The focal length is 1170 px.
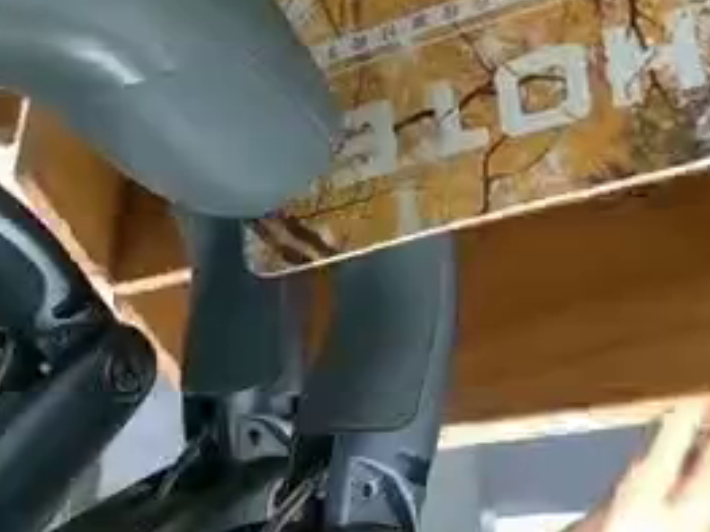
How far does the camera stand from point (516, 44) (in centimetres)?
13.7

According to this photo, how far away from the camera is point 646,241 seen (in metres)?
0.178

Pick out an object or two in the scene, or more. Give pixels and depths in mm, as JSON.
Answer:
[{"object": "card", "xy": [516, 36], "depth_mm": 137}]

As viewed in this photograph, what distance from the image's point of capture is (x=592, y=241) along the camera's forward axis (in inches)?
7.15

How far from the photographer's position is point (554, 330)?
178 millimetres

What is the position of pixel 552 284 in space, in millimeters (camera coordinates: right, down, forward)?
(30, 3, 181)

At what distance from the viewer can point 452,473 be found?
1.136 m

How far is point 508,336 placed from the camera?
0.181m

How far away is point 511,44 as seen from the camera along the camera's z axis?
0.449 ft

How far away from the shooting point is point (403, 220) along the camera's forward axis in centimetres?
14.1

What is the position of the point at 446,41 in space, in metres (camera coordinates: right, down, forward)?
(0.011, -0.026, 0.140)
